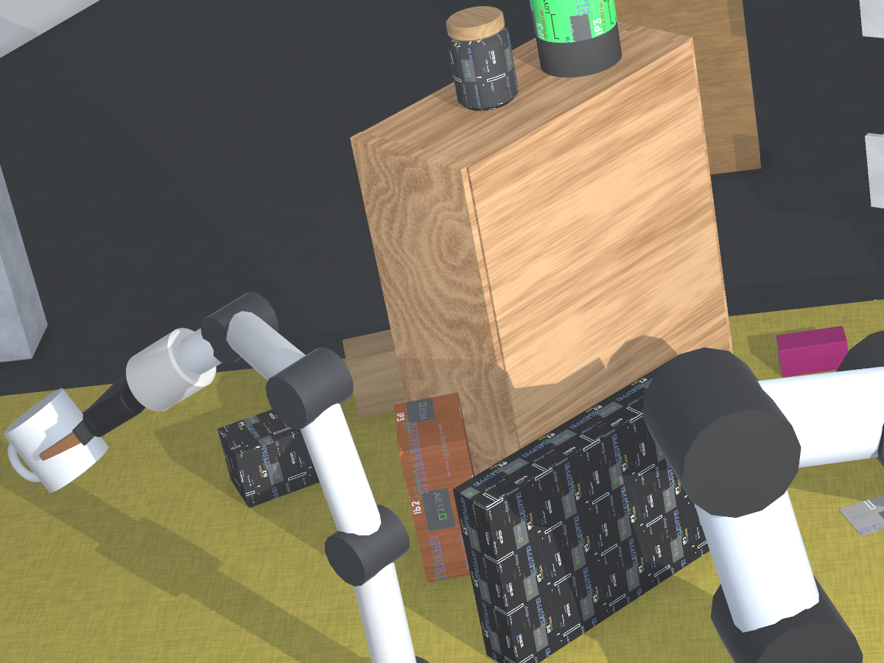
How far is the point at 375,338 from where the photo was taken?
105.06 inches

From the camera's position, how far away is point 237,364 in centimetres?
433.6

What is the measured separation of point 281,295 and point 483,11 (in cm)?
226.8

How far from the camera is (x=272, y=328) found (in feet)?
7.290

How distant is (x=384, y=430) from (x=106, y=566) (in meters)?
0.367

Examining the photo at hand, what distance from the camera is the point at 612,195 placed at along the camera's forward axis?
7.835 ft

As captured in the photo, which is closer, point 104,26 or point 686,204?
point 686,204

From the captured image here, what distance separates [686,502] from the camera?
226.8 centimetres

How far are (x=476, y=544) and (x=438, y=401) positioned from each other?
245mm

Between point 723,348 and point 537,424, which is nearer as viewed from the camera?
point 537,424

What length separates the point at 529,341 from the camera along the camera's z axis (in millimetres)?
2356

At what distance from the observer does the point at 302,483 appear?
8.376ft

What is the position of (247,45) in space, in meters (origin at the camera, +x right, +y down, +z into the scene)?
(-0.502, -0.737, 5.806)

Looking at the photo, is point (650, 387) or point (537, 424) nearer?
point (650, 387)

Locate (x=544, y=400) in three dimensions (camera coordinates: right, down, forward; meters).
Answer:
(0.108, 0.073, 2.396)

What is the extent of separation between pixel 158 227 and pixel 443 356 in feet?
8.605

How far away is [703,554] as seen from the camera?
2307 mm
